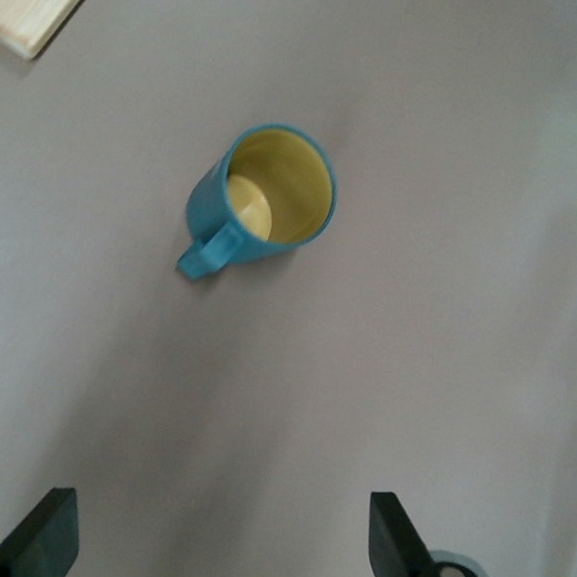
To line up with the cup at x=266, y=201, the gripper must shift right.
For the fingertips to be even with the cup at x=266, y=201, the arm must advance 10.5 in.
